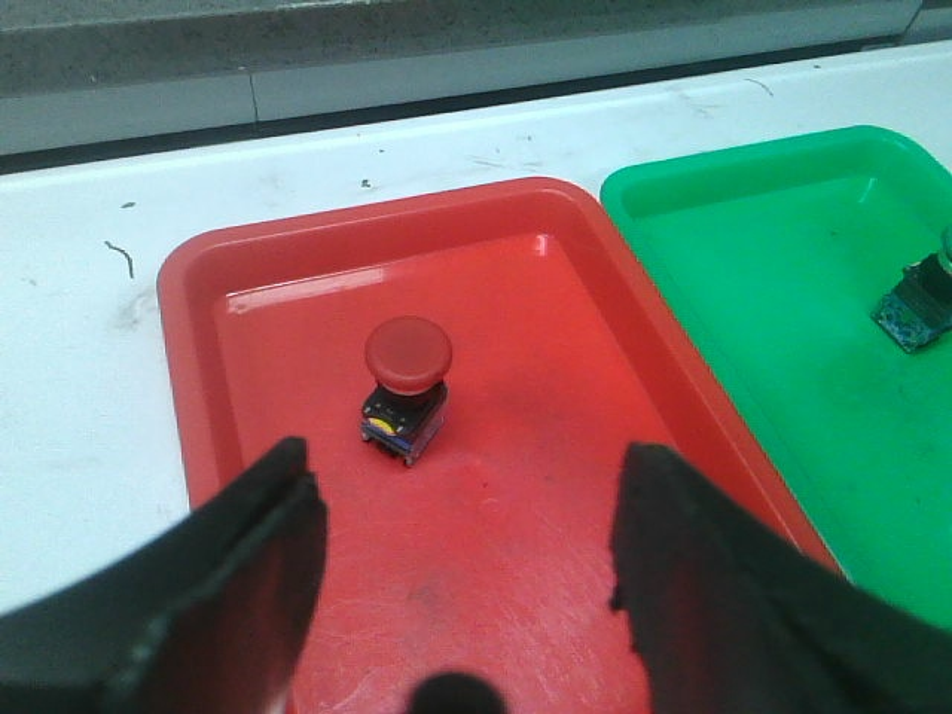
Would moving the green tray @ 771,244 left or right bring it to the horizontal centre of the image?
Left.
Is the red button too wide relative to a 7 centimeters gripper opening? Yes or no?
No.
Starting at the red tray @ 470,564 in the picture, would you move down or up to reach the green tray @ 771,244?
Up.
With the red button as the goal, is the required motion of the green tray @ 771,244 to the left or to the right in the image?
Left.
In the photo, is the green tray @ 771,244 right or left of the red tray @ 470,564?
Right.
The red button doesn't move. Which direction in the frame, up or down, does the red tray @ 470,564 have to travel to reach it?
Up.
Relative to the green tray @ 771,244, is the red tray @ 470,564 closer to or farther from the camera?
Closer.
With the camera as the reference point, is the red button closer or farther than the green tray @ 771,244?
Closer.
